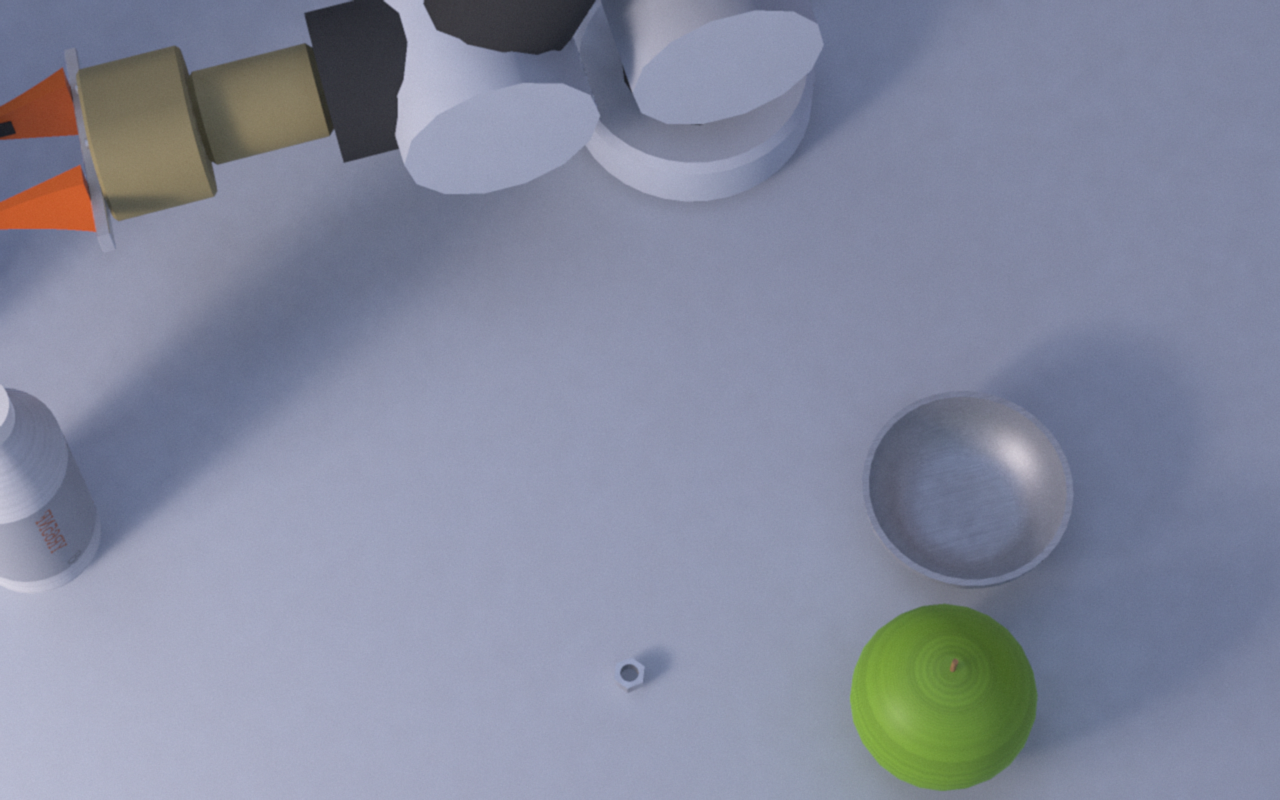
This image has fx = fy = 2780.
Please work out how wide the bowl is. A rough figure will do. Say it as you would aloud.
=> nine centimetres
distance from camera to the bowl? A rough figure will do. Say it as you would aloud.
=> one hundred twenty-eight centimetres
